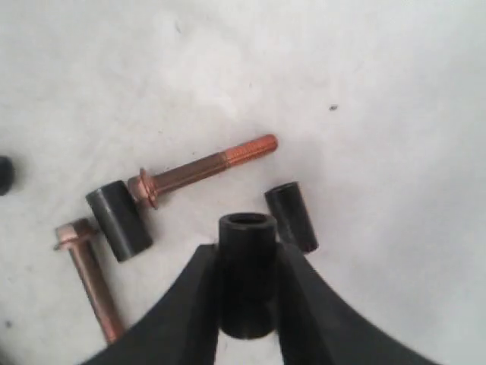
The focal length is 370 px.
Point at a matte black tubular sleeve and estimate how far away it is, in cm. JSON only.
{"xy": [246, 236], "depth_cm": 10.3}
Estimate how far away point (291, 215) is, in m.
0.18
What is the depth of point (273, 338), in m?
0.19
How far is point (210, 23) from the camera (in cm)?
18.3
